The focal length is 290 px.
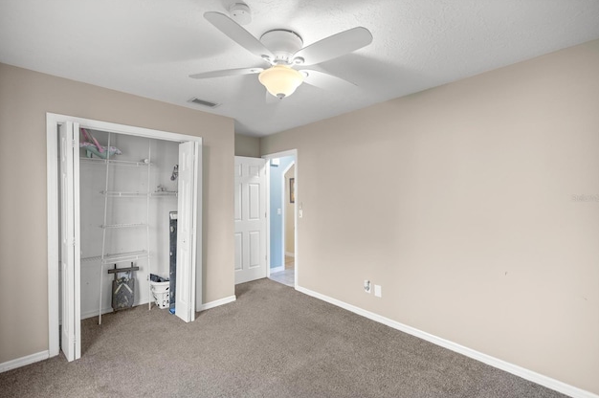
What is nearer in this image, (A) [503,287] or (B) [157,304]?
(A) [503,287]

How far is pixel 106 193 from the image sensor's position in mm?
3373

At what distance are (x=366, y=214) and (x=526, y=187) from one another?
153 centimetres

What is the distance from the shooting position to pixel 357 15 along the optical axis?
1.70m

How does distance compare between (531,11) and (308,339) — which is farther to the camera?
(308,339)

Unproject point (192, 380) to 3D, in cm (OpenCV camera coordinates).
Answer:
(-81, 137, 220)

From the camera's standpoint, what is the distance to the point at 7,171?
7.67 feet

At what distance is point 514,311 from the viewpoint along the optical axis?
7.60ft

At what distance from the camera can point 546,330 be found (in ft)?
7.11

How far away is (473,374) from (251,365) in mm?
1757

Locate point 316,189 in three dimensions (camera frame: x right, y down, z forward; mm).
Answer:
(232, -127, 4039)

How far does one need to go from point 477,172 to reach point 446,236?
25.1 inches

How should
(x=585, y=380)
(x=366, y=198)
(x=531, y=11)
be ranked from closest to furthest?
(x=531, y=11) → (x=585, y=380) → (x=366, y=198)

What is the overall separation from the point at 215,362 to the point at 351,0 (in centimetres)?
277

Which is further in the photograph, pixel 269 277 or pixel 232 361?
pixel 269 277

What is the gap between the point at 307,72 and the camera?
2264mm

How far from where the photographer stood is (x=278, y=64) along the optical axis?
1.88 meters

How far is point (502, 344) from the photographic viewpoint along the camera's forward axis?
7.77 feet

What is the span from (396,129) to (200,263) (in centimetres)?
276

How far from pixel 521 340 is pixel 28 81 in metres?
4.52

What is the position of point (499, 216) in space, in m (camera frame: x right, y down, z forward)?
(1.65, 0.15, 2.39)

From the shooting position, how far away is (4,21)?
177cm

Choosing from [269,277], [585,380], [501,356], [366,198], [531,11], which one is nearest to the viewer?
[531,11]
